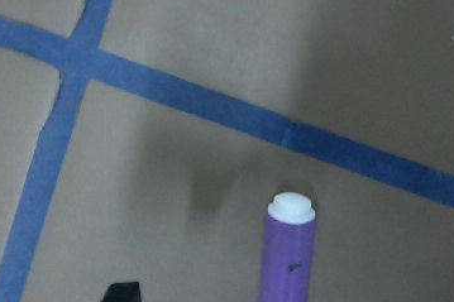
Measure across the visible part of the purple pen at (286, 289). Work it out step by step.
True size ≈ 1.5 cm
Opposite edges: (261, 287), (308, 291)
Size in pixels = √((308 - 261)² + (291 - 287)²) = 47 px
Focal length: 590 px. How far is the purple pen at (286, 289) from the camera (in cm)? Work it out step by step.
Distance = focal length · true size / size in pixels = 590 · 1.5 / 47 = 18.8 cm
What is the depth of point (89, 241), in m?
0.208
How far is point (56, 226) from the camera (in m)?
0.207
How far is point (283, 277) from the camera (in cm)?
19.2
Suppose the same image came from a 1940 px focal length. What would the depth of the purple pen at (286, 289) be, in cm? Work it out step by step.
Distance = focal length · true size / size in pixels = 1940 · 1.5 / 47 = 61.9 cm
